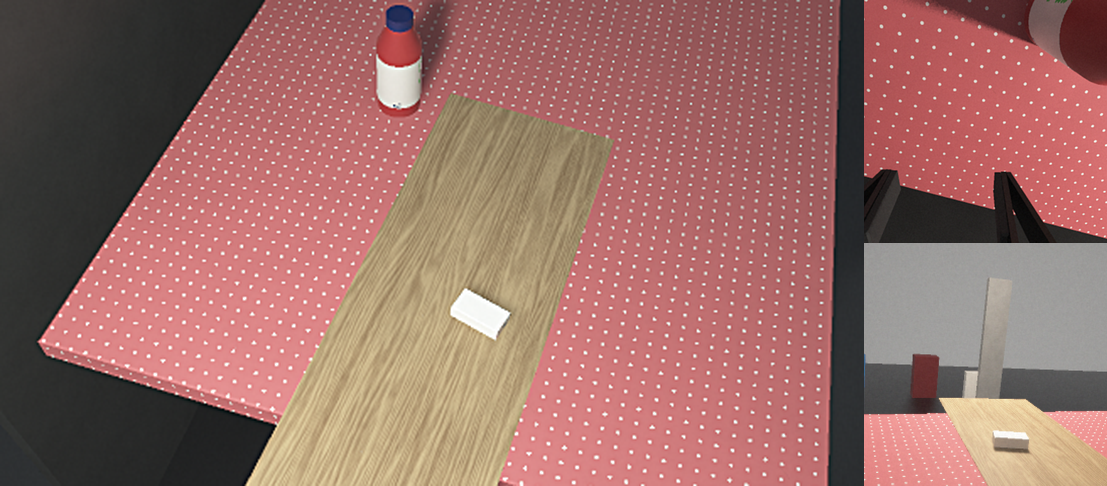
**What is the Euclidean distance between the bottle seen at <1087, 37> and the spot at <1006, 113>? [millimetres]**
about 132 millimetres

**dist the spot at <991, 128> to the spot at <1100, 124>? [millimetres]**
about 114 millimetres

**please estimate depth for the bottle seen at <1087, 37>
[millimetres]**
about 99 millimetres

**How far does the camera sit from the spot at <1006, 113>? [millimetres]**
about 226 millimetres

